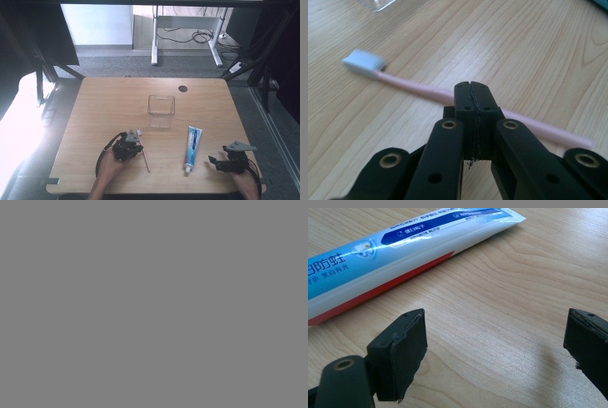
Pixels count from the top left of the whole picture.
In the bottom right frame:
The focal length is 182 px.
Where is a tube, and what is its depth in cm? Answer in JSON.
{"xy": [386, 254], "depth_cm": 12.1}
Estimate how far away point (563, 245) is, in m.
0.16
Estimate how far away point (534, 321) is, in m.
0.13
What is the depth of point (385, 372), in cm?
6.2
